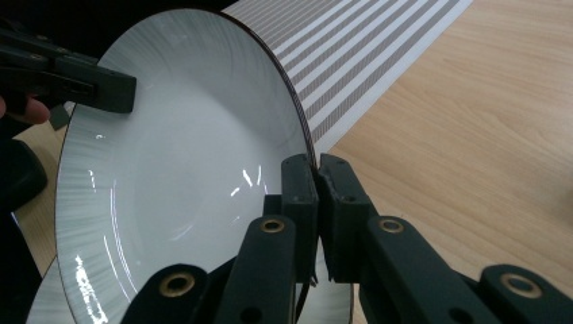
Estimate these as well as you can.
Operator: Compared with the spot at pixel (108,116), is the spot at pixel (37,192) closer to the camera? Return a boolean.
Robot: False
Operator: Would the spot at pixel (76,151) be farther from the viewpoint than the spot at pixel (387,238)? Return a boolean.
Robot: True
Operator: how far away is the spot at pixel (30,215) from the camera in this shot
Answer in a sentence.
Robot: That's 257 millimeters.
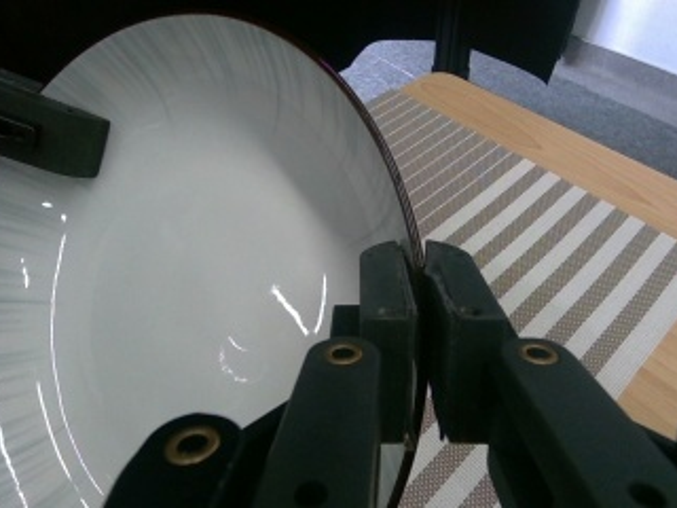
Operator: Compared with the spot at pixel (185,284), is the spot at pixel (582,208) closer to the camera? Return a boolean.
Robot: False
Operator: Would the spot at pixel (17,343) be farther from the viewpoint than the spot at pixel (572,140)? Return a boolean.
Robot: False
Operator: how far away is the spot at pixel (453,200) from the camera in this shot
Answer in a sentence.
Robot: That's 337 millimeters.
